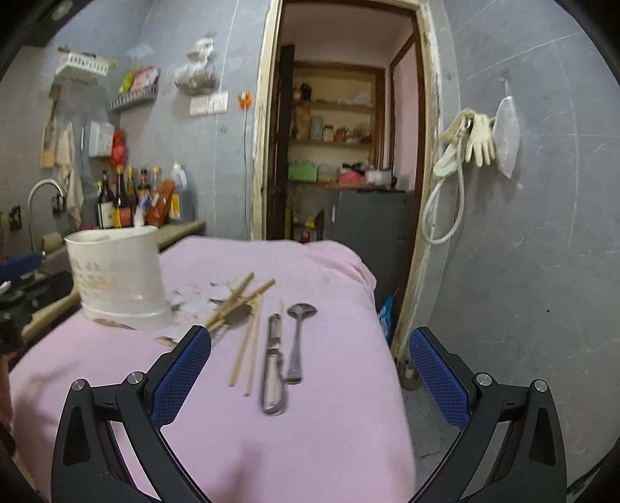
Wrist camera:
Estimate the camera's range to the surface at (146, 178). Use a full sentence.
Looking through the camera, the surface at (146, 178) is about 33 in away.
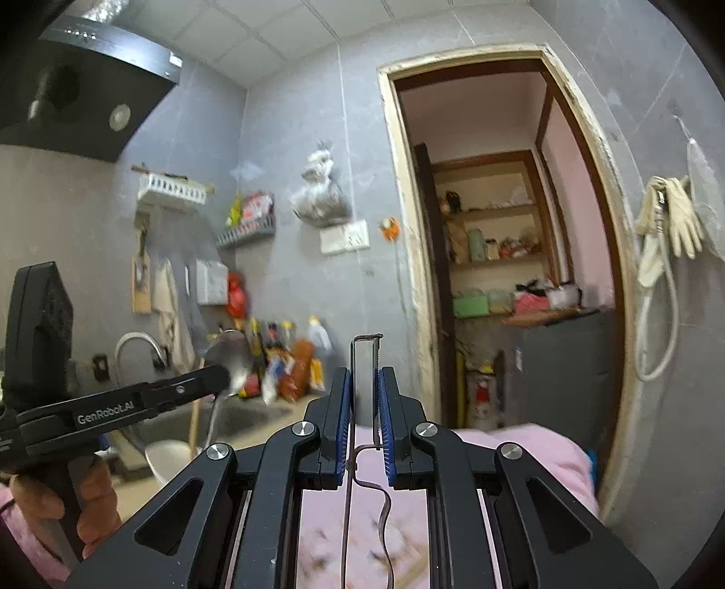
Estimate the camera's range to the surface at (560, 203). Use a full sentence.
Looking through the camera, the surface at (560, 203) is about 56 in away.
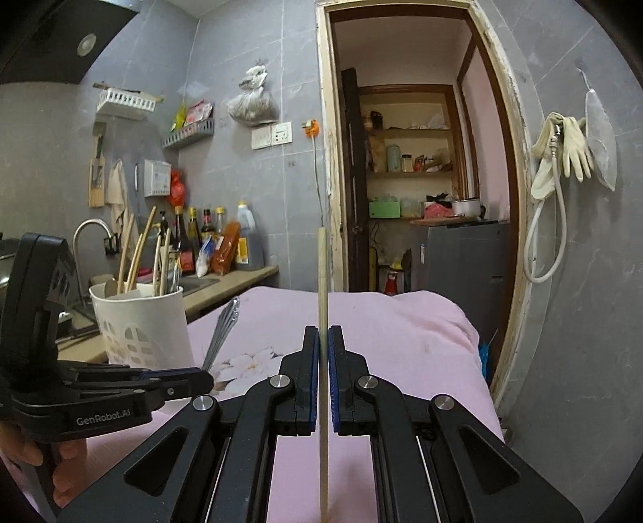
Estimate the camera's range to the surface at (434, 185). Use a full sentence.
Looking through the camera, the surface at (434, 185) is about 74 in away.
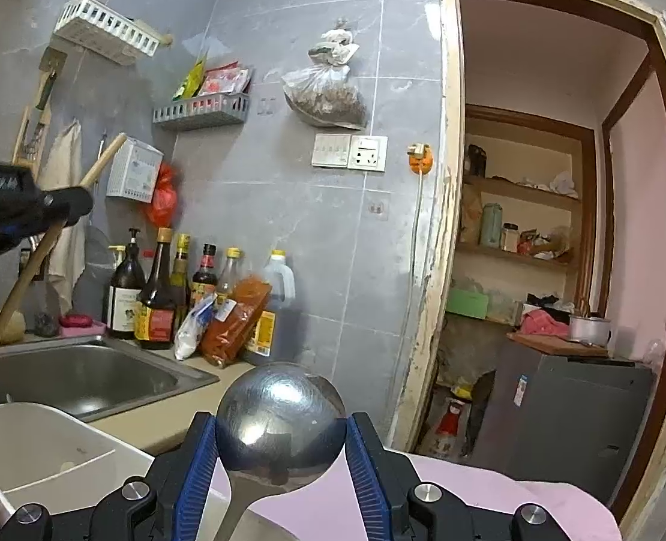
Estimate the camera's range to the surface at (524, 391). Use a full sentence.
Looking through the camera, the surface at (524, 391) is about 41 in away.
